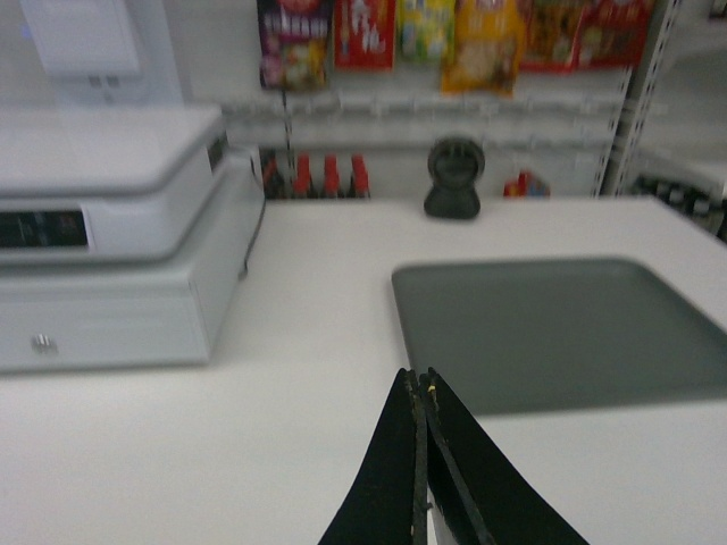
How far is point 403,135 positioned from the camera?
3.961 ft

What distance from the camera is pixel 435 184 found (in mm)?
766

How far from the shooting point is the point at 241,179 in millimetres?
623

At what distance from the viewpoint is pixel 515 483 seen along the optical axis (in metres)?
0.07

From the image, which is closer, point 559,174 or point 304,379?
point 304,379

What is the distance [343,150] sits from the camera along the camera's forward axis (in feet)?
3.99

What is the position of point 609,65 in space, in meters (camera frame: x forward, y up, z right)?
(1.117, 0.534, 0.572)

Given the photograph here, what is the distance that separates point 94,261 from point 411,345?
310 mm

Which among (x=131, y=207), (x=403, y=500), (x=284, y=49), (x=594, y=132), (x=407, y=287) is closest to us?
(x=403, y=500)

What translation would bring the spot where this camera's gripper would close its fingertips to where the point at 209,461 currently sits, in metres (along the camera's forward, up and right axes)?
(0.268, -0.122, -0.142)

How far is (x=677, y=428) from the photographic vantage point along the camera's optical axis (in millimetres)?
404

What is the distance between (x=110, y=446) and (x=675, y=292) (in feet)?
2.06

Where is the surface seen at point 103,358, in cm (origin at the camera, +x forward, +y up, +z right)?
(42.9, -7.1, -25.5)

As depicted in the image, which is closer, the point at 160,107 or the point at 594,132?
the point at 160,107

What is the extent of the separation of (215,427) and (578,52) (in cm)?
117.4

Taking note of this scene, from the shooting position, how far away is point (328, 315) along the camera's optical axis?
1.773 feet

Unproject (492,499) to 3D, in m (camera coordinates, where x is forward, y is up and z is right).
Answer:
(0.066, -0.031, 0.017)

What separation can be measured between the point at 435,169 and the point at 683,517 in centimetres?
55.9

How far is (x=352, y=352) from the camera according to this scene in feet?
1.59

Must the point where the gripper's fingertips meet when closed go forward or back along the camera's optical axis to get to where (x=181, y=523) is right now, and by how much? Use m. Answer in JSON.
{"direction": "forward", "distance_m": 0.223}

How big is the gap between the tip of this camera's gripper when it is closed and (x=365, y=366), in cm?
37.3

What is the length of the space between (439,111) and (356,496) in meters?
1.23

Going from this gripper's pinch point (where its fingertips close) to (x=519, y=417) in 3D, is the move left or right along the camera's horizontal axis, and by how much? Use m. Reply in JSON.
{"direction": "right", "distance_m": 0.121}

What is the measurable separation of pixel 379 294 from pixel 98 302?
30.7 cm

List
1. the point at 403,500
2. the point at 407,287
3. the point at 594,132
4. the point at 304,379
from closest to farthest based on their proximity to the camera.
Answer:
the point at 403,500, the point at 304,379, the point at 407,287, the point at 594,132

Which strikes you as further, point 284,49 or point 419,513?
point 284,49

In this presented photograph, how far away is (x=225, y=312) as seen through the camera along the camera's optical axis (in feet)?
1.70
